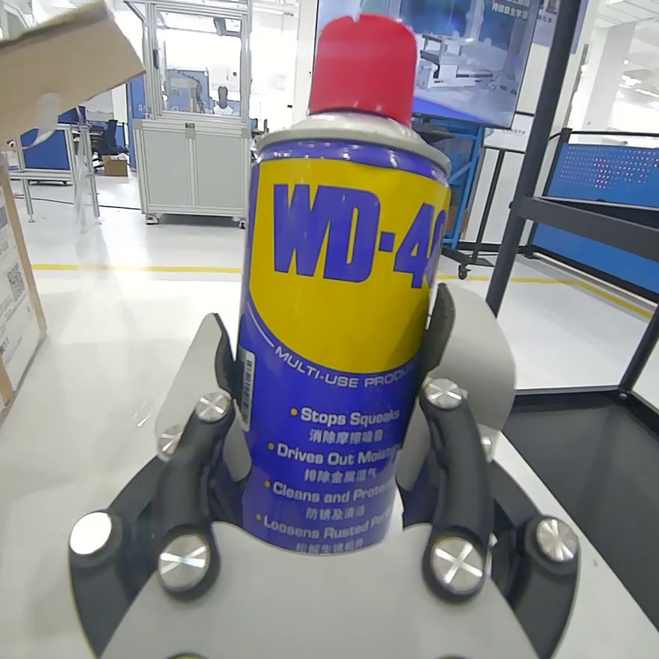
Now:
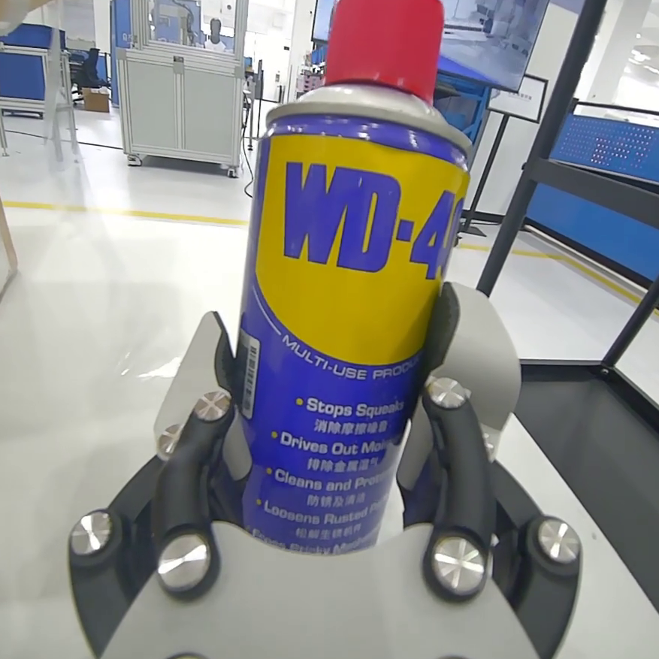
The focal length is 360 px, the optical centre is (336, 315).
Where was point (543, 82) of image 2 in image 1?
[532, 116]
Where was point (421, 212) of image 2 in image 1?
moved
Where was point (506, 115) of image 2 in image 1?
[501, 151]
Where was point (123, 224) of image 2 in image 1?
[142, 282]
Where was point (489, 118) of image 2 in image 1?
[486, 155]
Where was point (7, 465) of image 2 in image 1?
[37, 512]
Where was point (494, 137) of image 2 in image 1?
[492, 172]
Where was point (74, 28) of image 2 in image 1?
[94, 102]
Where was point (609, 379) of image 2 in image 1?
[627, 403]
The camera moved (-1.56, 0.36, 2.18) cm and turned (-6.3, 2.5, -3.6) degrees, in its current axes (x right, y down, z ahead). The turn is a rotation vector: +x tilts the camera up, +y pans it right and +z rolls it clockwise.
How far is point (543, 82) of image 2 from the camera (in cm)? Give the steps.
Match in image 1: (532, 116)
Lens distortion: too large to triangulate
Estimated depth ≈ 307.7 cm
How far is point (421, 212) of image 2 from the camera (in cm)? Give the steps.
Match in image 1: it moved, so can't triangulate
Estimated depth ≈ 8.6 cm
